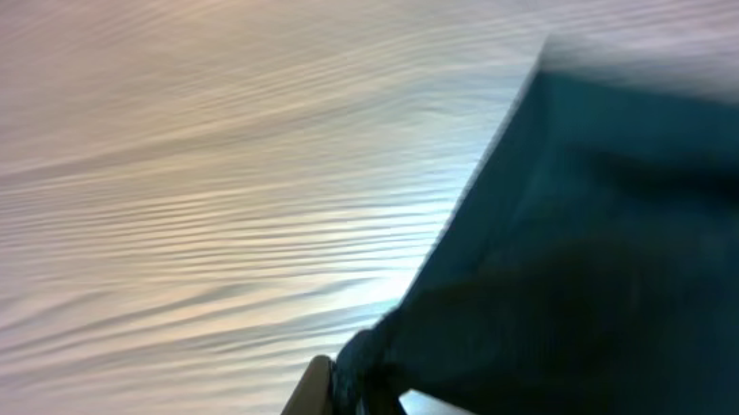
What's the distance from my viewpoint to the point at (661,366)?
18.0 centimetres.
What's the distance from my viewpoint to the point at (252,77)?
25.5 centimetres.
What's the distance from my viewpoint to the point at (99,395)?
24.6 centimetres.
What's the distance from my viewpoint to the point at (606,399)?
18.1 centimetres.
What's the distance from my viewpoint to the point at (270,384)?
21.8 centimetres.
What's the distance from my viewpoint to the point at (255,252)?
23.4 centimetres.
